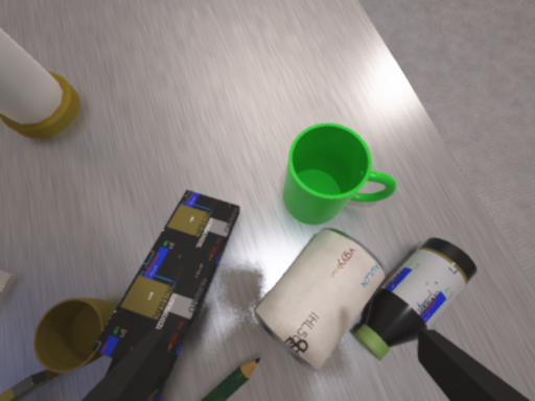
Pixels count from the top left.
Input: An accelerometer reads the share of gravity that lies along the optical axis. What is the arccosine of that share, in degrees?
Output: 17
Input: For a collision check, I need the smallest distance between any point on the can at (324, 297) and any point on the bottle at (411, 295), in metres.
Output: 0.007
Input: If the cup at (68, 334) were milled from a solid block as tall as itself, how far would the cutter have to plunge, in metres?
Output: 0.043
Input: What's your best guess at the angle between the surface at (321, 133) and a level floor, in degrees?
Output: 90
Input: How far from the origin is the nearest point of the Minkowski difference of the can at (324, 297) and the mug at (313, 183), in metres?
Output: 0.013
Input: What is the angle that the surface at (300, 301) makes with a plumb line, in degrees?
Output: 68
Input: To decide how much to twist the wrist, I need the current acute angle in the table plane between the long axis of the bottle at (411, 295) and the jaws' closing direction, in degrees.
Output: 42
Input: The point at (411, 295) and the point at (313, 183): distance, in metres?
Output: 0.153
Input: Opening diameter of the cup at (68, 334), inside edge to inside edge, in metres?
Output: 0.057
